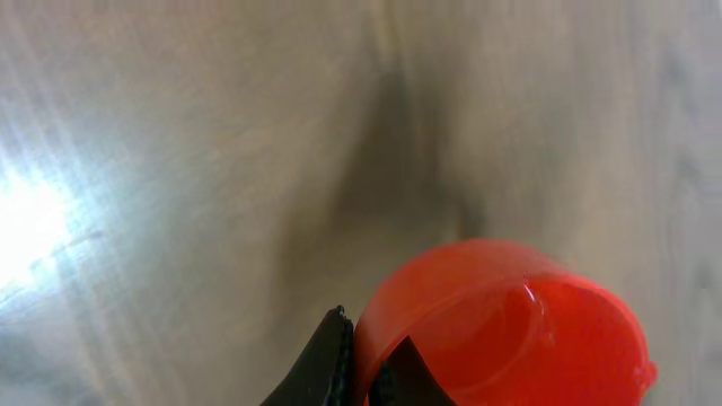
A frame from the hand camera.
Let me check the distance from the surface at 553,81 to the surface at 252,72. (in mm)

Estimated: 198 mm.

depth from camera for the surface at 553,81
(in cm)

Depth: 24.8 cm.

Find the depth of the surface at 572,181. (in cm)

Approximately 26.3 cm.

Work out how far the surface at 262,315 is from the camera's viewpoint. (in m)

I'd say 0.182 m.

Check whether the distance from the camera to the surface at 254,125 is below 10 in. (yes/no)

yes

